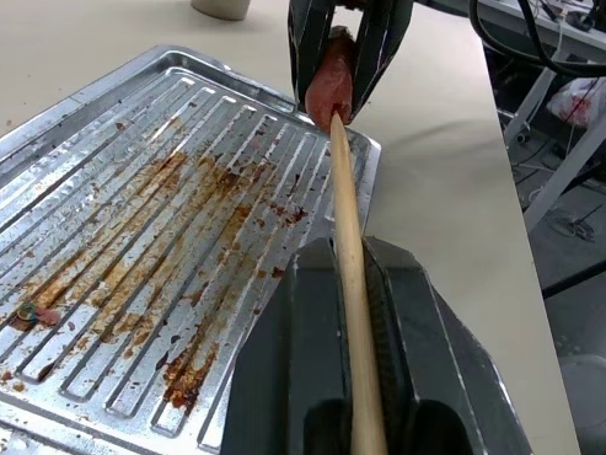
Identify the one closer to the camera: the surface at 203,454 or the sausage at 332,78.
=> surface at 203,454
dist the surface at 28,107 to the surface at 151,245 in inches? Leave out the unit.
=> 4.3
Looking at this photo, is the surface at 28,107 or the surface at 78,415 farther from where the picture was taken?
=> surface at 28,107
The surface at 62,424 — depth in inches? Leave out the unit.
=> 4.9
